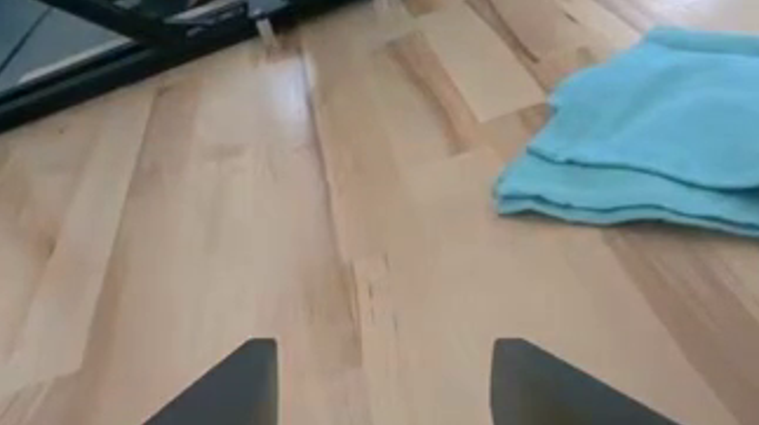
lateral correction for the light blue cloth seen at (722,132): right
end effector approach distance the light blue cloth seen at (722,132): 233mm
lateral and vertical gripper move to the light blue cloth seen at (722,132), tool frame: right: 166mm, then down: 21mm
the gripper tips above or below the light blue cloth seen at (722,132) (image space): below
